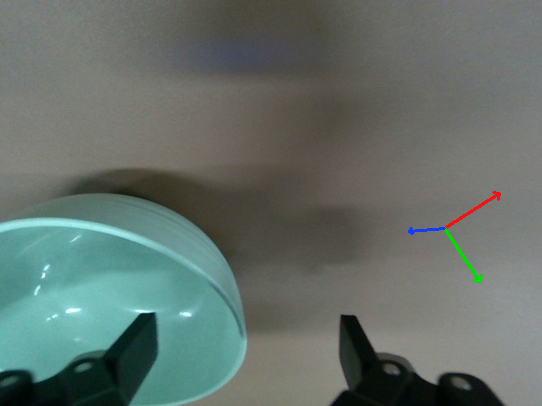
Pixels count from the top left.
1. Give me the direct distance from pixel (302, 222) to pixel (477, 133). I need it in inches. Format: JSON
{"value_in": 3.8}
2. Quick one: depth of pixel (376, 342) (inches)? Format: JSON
{"value_in": 9.6}
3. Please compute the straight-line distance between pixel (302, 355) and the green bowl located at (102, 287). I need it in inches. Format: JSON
{"value_in": 6.0}
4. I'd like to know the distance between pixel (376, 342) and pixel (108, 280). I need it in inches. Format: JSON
{"value_in": 7.5}
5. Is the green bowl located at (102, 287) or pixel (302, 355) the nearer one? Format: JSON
{"value": "green bowl located at (102, 287)"}
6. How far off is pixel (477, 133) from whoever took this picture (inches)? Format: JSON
{"value_in": 6.1}
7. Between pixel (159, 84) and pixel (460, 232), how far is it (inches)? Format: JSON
{"value_in": 7.0}
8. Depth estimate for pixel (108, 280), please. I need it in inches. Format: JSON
{"value_in": 7.7}
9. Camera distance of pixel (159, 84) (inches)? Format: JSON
{"value_in": 5.6}
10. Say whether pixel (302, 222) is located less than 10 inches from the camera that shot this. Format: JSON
{"value": true}
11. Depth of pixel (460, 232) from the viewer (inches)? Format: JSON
{"value_in": 7.4}
